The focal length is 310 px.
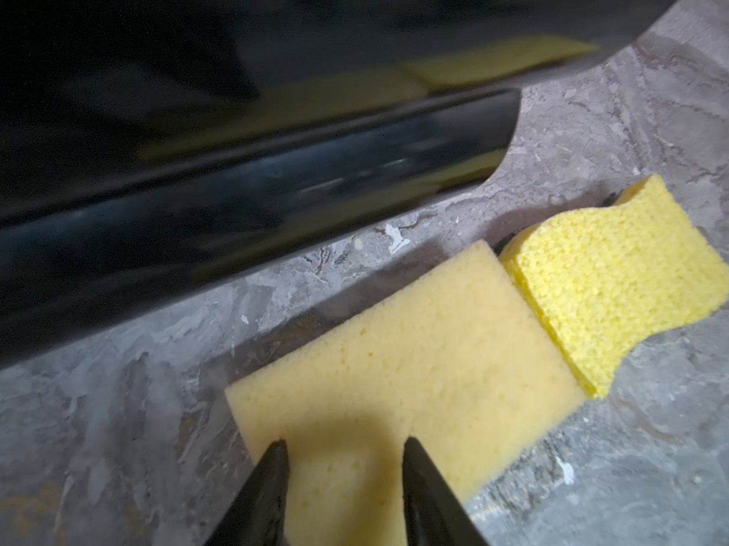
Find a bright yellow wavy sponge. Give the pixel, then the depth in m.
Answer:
(615,279), 0.146 m

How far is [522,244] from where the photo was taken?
0.137 m

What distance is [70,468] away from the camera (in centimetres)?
9.0

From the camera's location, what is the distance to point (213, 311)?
115 mm

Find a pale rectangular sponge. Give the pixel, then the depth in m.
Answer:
[410,354], 0.108 m

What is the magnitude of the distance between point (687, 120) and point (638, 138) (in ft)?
0.194

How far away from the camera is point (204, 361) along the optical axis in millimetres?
109

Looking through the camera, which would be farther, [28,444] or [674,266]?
[674,266]

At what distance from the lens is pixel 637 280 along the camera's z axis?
0.149 metres

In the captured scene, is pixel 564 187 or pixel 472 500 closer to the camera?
pixel 472 500

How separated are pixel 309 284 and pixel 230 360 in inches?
1.62

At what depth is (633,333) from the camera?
0.460ft

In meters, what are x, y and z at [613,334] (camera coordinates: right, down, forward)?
(0.105, 0.025, 0.138)

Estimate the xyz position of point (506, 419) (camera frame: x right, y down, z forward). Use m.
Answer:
(0.049, 0.048, 0.109)

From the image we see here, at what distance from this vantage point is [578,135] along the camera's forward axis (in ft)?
0.668

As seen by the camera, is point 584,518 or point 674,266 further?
point 674,266

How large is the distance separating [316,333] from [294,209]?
0.058m

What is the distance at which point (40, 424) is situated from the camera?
0.298 feet

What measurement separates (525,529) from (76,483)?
164mm
